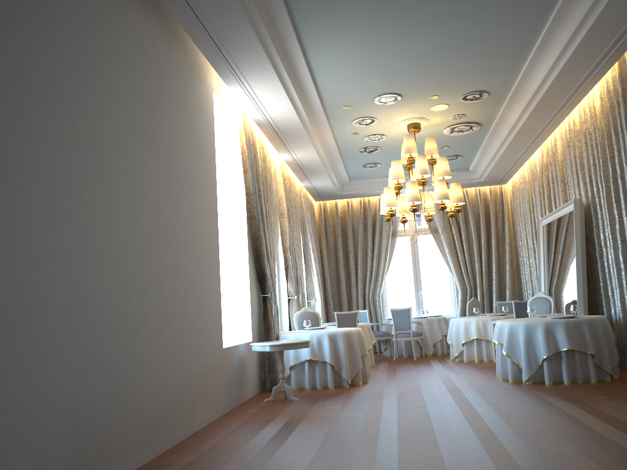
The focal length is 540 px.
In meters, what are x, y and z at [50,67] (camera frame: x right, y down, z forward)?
(-1.73, -1.10, 3.57)

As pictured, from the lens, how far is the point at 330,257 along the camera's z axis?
14574mm

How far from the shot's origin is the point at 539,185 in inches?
446

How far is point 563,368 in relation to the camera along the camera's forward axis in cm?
713

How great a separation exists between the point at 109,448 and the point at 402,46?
214 inches

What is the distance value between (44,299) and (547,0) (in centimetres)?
572

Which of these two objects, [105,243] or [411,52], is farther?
[411,52]

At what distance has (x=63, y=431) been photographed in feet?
11.1

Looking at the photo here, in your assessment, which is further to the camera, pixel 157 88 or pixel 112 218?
pixel 157 88

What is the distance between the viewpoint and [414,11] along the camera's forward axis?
5.94 meters

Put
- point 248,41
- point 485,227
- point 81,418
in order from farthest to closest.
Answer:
point 485,227, point 248,41, point 81,418

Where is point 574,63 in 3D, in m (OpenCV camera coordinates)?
(3.33, -2.18, 6.93)

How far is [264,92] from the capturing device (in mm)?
7219

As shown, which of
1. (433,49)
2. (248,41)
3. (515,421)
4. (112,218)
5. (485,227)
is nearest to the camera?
(112,218)

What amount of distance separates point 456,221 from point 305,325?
6783mm

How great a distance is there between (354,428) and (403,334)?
21.5 ft

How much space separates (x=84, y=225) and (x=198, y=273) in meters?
2.23

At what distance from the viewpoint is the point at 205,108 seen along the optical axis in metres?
6.69

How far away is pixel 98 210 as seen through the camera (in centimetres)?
401

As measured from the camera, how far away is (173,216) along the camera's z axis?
5.42 m

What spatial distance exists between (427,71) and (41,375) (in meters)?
6.17

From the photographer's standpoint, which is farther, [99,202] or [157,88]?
[157,88]

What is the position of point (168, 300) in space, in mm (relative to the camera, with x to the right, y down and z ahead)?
(-1369, 622, 5132)
